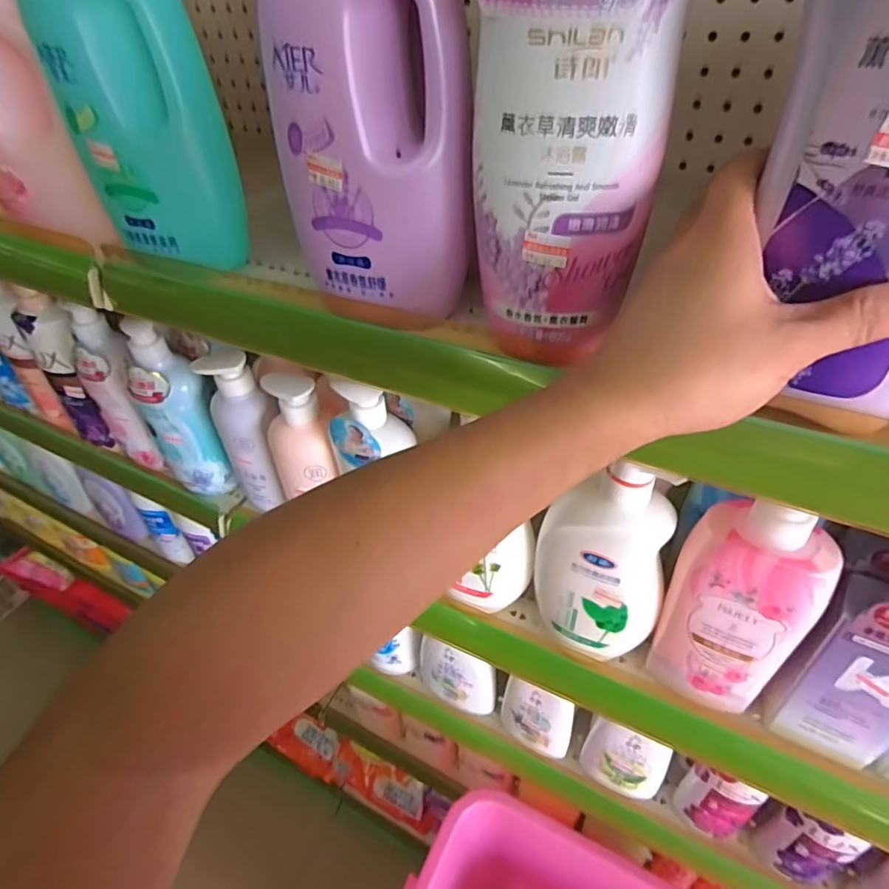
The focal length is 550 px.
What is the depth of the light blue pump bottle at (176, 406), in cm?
63.2
